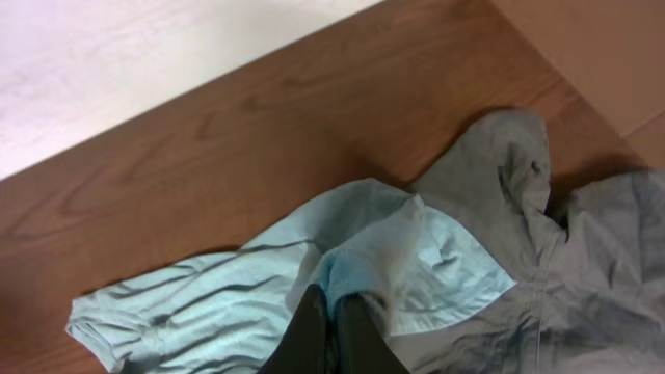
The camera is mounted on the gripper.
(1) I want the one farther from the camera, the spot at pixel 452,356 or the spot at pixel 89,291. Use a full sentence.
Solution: Looking at the spot at pixel 452,356 and the spot at pixel 89,291, the one further back is the spot at pixel 89,291.
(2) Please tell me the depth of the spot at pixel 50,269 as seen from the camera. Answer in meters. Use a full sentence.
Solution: The estimated depth of the spot at pixel 50,269 from the camera is 0.497 m.
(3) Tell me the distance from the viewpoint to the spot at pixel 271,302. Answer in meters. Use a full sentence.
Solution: From the lens, the spot at pixel 271,302 is about 0.454 m away.
